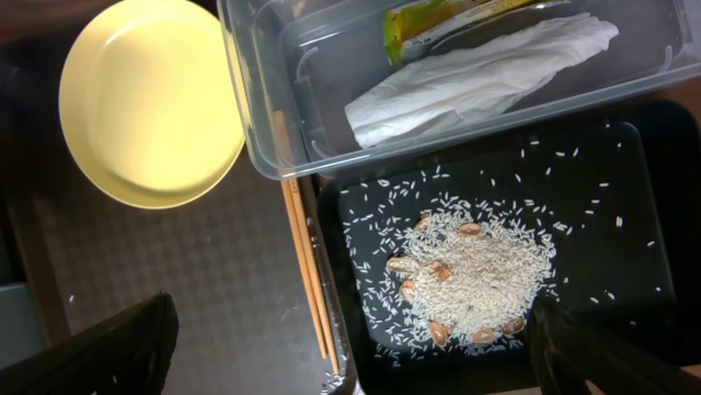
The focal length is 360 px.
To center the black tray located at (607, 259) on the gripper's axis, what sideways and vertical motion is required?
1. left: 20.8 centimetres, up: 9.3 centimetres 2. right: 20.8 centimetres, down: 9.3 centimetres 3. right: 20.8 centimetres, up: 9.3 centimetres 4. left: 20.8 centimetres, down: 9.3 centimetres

2

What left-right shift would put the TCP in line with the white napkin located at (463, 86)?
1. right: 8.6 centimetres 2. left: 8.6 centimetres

1

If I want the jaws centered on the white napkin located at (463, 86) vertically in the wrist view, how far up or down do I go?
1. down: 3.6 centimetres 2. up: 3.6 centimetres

2

